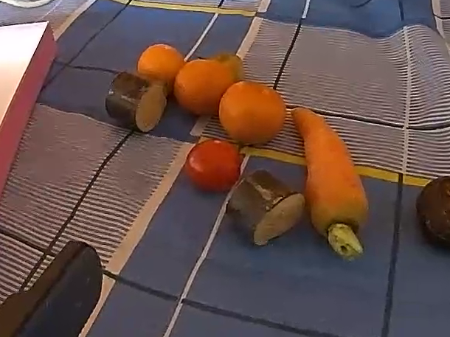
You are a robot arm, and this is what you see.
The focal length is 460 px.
> Would pushing the small red tomato near [214, 165] to the right, as seen from the camera, move it toward the carrot?
Yes.
> Which direction, right or left, must x grow across the image so that the carrot gets a smaller x than the small red tomato near [214, 165]?
Left.
